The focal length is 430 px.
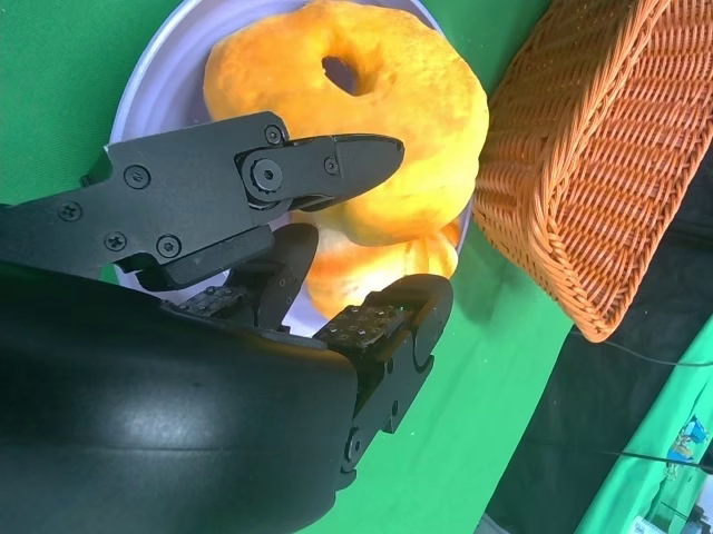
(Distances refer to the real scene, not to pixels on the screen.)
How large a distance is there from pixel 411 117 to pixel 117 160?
9.1 cm

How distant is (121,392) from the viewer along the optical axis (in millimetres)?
64

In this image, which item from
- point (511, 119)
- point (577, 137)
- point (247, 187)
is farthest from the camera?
point (511, 119)

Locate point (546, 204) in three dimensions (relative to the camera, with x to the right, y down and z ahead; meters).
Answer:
(0.088, -0.029, 0.204)

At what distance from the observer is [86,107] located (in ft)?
0.486

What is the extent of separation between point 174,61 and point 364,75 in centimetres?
6.5

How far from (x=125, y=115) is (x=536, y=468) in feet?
2.608

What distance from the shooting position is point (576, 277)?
9.83 inches

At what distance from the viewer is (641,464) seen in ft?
2.149

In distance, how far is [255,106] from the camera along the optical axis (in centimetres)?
13.5

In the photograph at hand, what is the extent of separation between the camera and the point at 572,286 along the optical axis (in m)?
0.252

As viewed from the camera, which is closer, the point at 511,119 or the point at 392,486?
the point at 511,119

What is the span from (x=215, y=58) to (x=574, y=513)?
0.792 m

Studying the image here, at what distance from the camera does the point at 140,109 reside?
0.461 feet

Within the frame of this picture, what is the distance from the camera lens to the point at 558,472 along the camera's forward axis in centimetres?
70.2

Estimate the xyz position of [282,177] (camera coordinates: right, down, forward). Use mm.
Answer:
(-20, -22, 109)

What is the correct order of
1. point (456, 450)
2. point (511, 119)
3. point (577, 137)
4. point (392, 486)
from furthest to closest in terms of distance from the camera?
point (456, 450) → point (392, 486) → point (511, 119) → point (577, 137)

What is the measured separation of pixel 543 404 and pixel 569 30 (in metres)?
0.657

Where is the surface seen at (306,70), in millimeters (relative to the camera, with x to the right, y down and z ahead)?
(-18, -63, 139)

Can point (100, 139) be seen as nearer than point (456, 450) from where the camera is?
Yes

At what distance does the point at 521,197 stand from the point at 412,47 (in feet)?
0.342

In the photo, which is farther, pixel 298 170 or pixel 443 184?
pixel 443 184

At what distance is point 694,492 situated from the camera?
0.957 meters
